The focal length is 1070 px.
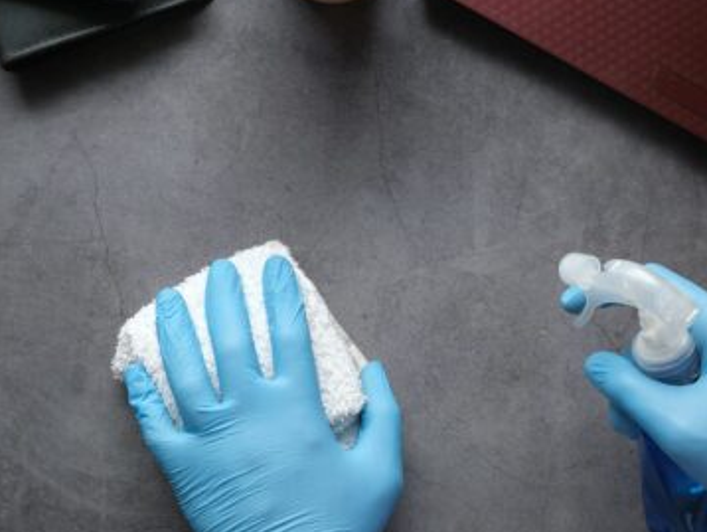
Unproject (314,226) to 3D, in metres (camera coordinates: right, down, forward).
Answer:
(-0.03, -0.03, 0.84)

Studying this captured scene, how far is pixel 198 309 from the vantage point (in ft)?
2.63

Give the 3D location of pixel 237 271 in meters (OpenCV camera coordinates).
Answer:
(-0.09, 0.00, 0.80)

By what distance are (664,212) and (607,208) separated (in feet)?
0.15

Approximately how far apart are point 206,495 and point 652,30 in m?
0.48

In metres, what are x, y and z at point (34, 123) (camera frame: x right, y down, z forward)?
(-0.25, -0.11, 0.84)

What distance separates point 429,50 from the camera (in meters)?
0.85

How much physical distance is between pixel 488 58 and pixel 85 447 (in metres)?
0.44

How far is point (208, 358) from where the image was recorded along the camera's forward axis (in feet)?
2.63

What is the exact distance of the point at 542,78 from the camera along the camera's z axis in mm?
844

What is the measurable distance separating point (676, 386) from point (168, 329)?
363mm

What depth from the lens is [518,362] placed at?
0.83 m

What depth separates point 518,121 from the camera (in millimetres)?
844

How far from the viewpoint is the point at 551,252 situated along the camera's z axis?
838mm

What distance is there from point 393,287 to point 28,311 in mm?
287

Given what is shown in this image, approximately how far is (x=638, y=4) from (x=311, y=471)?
0.42 meters

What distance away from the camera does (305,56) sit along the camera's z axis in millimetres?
848

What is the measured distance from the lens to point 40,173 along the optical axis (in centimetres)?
84
